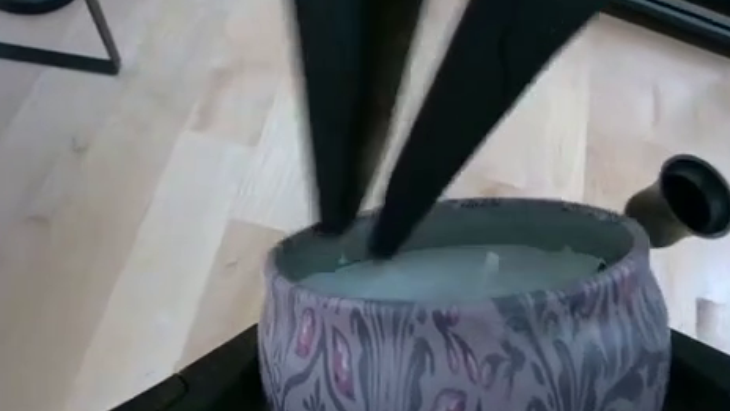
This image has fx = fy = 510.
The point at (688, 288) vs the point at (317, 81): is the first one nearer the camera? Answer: nope
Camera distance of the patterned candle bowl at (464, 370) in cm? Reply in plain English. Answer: Maybe 5.5 cm.
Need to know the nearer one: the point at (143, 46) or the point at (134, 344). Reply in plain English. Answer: The point at (134, 344) is closer to the camera.
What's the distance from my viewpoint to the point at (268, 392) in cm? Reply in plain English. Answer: The point at (268, 392) sits about 7.4 cm away.
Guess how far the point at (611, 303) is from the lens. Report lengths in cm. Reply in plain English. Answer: 5.9 cm from the camera.
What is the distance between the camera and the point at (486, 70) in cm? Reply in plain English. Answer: Depth: 6.2 cm.
